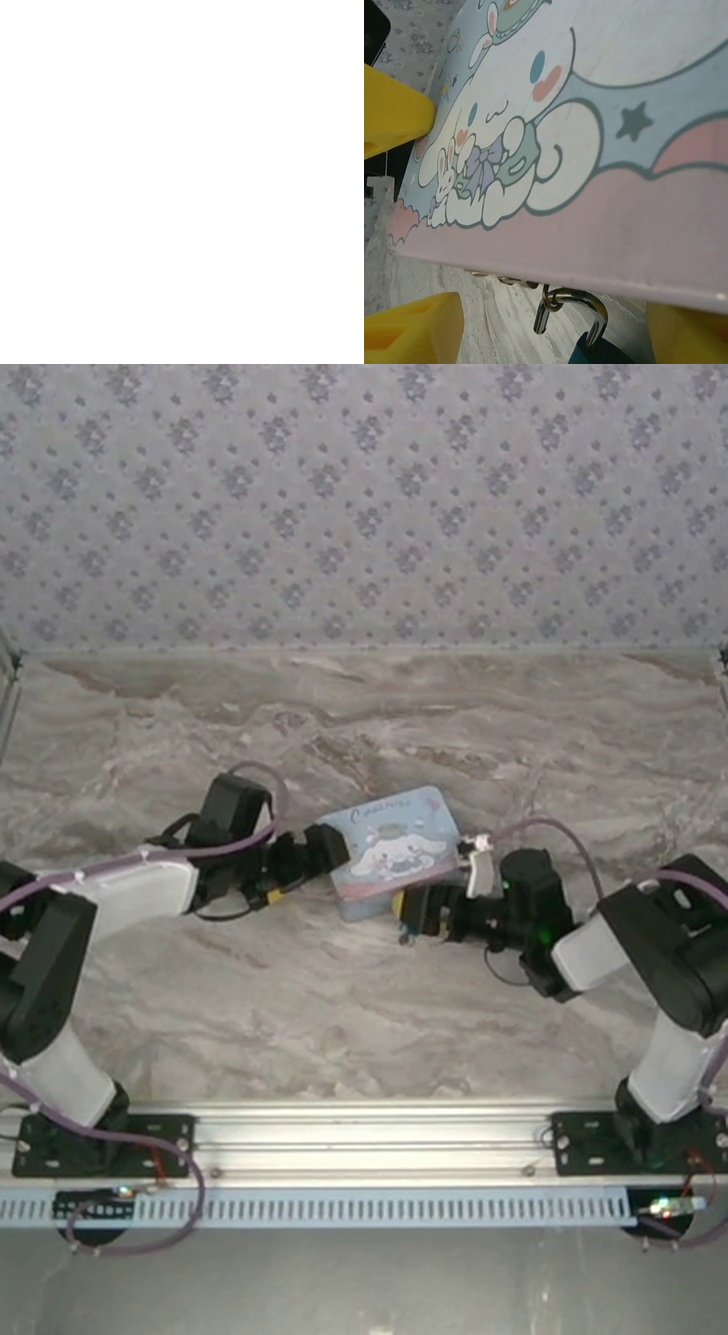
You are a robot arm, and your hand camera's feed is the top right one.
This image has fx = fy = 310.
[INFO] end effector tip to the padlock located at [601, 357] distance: 2.8 centimetres
